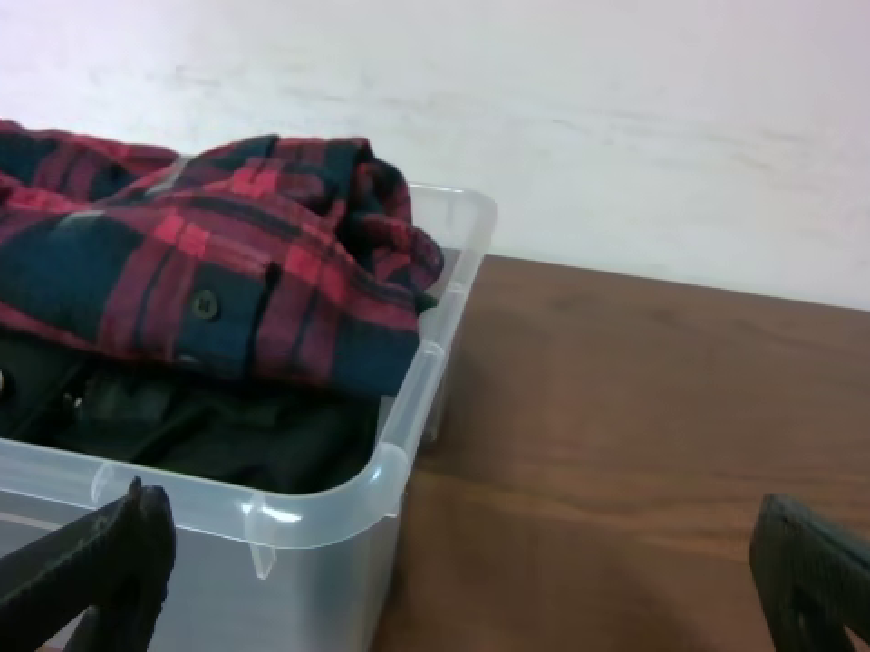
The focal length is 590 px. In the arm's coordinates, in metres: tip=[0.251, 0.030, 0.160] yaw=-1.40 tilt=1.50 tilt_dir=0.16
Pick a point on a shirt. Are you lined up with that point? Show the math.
Shirt: pixel (160, 256)
Where the gripper would land, going straight down: below the picture
Offset right in the picture ≈ -0.107 m
Offset up in the picture ≈ 0.127 m
Picture right, in the arm's axes = (cos(yaw), sin(yaw)) = (cos(-1.40), sin(-1.40)) = (0.170, -0.985)
Picture up, in the arm's axes = (-sin(yaw), cos(yaw)) = (0.985, 0.170)
Move = offset right * picture right + offset up * picture up = -0.107 * (0.170, -0.985) + 0.127 * (0.985, 0.170) = (0.107, 0.127) m
Goal = tip + move = (0.251, 0.030) + (0.107, 0.127) = (0.358, 0.157) m
Distance to move = sqrt(0.107^2 + 0.127^2) = 0.166 m
Lined up (within 0.02 m)? 0.166 >= 0.02, so no
